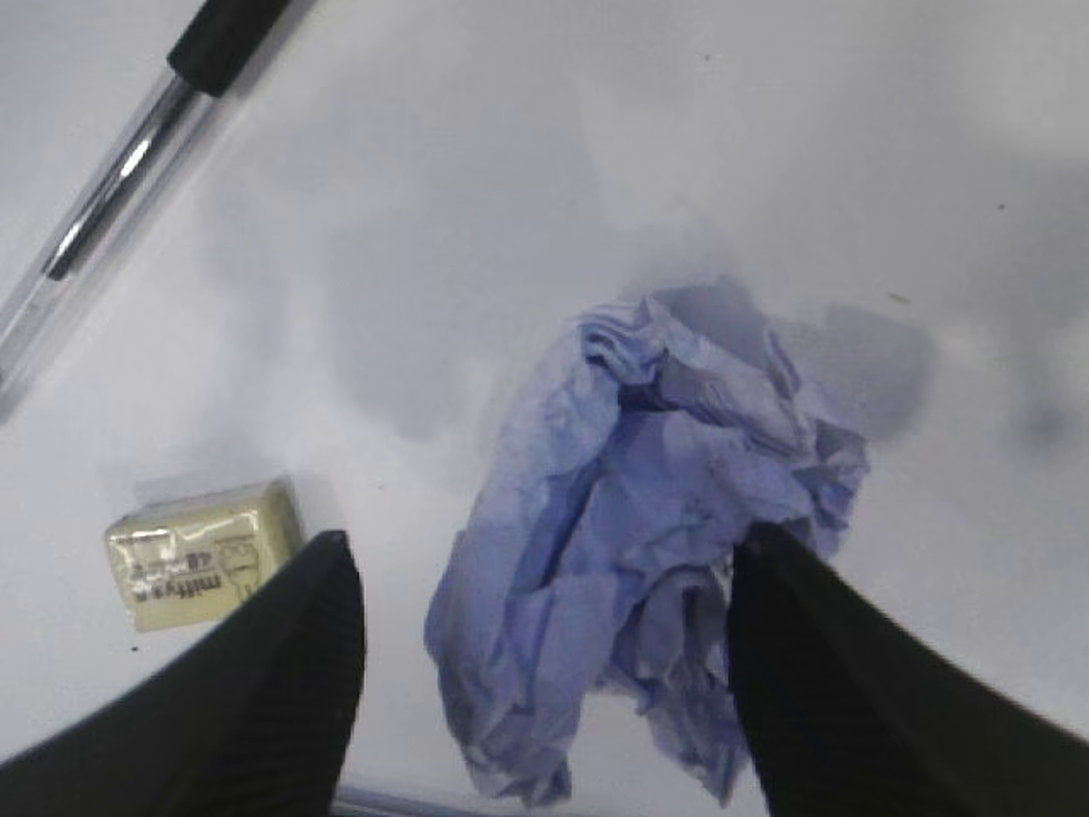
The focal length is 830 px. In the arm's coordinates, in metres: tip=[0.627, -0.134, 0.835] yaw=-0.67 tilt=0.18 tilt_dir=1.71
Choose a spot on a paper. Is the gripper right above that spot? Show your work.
Paper: pixel (649, 443)
Going straight down, the gripper lands at: (541, 551)
Error right in the picture ≈ 0.014 m
Error up in the picture ≈ 0.015 m
Picture right, in the arm's axes = (cos(yaw), sin(yaw)) = (cos(-0.67), sin(-0.67)) = (0.784, -0.621)
Picture up, in the arm's axes = (-sin(yaw), cos(yaw)) = (0.621, 0.784)
Move = error right · picture right + error up · picture up = 0.014 · (0.784, -0.621) + 0.015 · (0.621, 0.784) = (0.020, 0.003) m
Target = tip + move = (0.627, -0.134) + (0.020, 0.003) = (0.647, -0.131) m
Length of the move = √(0.020² + 0.003²) = 0.02022 m
Lined up (within 0.02 m)? 0.02022 ≥ 0.02, so no
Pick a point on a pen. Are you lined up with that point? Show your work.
Pen: pixel (228, 29)
Going straight down, the gripper lands at: (541, 551)
Error right in the picture ≈ -0.056 m
Error up in the picture ≈ 0.073 m
Picture right, in the arm's axes = (cos(yaw), sin(yaw)) = (cos(-0.67), sin(-0.67)) = (0.784, -0.621)
Picture up, in the arm's axes = (-sin(yaw), cos(yaw)) = (0.621, 0.784)
Move = error right · picture right + error up · picture up = -0.056 · (0.784, -0.621) + 0.073 · (0.621, 0.784) = (0.001, 0.092) m
Target = tip + move = (0.627, -0.134) + (0.001, 0.092) = (0.628, -0.042) m
Length of the move = √(0.001² + 0.092²) = 0.092 m
Lined up (within 0.02 m)? 0.092 ≥ 0.02, so no
